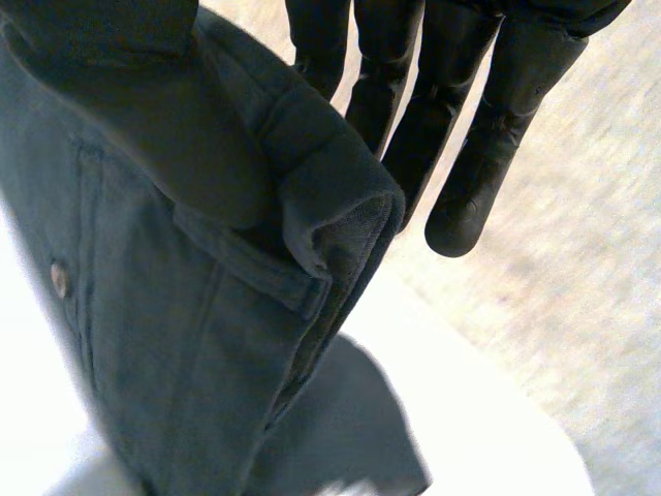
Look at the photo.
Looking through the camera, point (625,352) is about 60.4 centimeters away.
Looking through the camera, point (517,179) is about 62.3 centimeters away.
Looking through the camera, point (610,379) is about 61.7 centimeters away.
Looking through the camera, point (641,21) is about 53.9 centimeters away.
